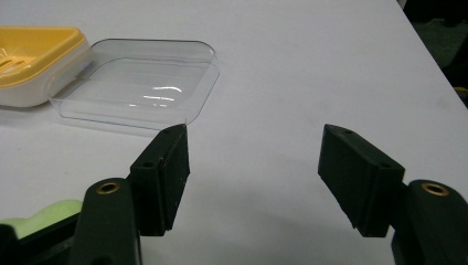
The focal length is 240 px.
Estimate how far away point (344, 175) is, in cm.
8.3
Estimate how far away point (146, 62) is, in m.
0.248
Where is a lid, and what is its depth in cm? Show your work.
Position in the image: (138, 83)
Edges: (49, 81), (212, 86)
Size in pixels = sqrt((212 - 49)**2 + (86 - 81)**2) = 163 px
Real size ~ 13.9 cm
Depth = focal length * real size / size in pixels = 240 * 13.9 / 163 = 20.5 cm
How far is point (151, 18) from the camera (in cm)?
33.5
